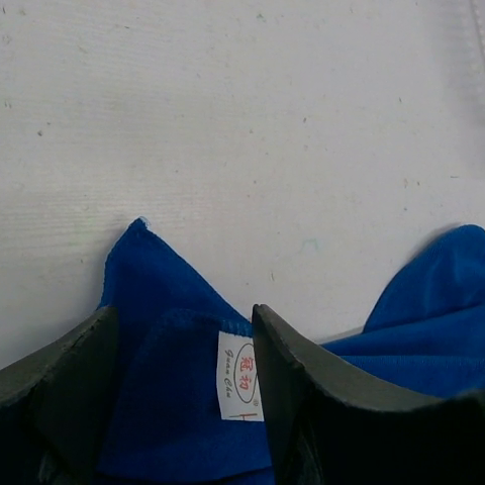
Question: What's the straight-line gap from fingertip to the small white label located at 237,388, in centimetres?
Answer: 4.5 cm.

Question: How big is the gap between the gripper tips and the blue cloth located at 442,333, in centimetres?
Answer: 22.0 cm.

